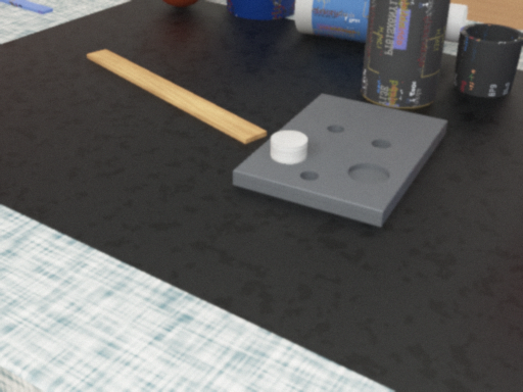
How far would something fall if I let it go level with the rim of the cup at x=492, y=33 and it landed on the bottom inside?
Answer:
3.5 centimetres
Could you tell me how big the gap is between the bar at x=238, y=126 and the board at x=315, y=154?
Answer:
1.2 centimetres
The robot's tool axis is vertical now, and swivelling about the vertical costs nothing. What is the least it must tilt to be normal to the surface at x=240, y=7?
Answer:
85 deg
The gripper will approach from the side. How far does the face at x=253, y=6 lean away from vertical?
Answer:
5 deg
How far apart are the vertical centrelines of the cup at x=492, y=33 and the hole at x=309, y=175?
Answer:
20.9 centimetres
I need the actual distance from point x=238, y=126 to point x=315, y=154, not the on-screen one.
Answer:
6.9 centimetres
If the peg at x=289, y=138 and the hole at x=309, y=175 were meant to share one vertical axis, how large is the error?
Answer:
2.7 centimetres
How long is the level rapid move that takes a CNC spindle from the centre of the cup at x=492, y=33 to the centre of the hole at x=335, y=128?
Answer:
15.3 centimetres
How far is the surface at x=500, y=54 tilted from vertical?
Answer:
1 deg
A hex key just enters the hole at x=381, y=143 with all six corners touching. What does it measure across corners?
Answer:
1.2 centimetres
